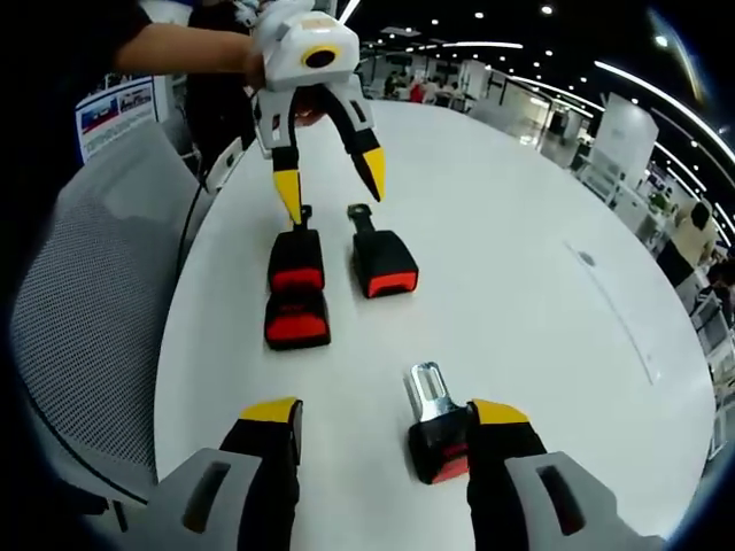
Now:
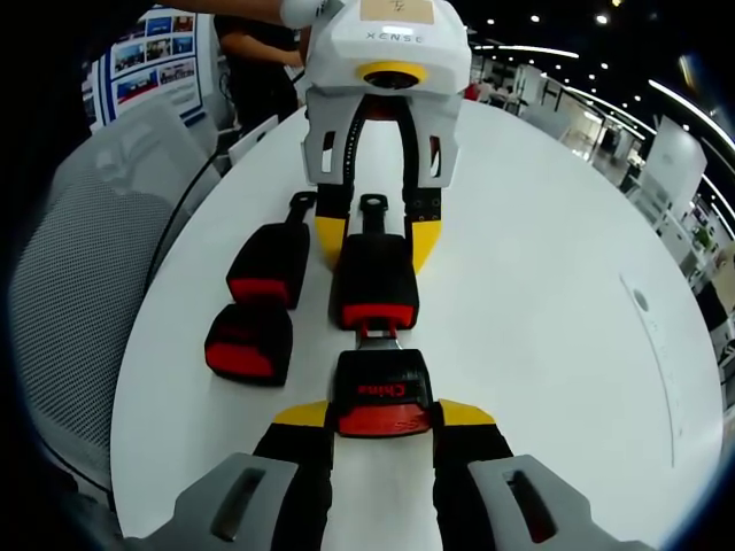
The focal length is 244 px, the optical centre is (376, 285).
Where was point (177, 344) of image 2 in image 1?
[221, 339]
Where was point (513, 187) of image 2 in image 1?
[466, 182]
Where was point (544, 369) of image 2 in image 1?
[511, 307]
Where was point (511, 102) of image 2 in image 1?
[457, 98]
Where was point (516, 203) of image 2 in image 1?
[469, 195]
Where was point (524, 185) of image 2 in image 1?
[474, 178]
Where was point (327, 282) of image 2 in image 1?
[342, 269]
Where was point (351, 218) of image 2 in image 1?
[345, 222]
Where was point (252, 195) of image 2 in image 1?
[251, 212]
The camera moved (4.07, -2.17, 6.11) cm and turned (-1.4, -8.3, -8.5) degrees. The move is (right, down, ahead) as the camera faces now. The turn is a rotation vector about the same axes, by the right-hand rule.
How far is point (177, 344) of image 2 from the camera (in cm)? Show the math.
Same point in image 1: (221, 339)
Lens distortion: too large to triangulate
Depth by eye ≈ 13.9 cm
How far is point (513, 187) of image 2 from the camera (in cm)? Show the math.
Same point in image 1: (466, 182)
Lens distortion: too large to triangulate
Depth by eye ≈ 31.4 cm
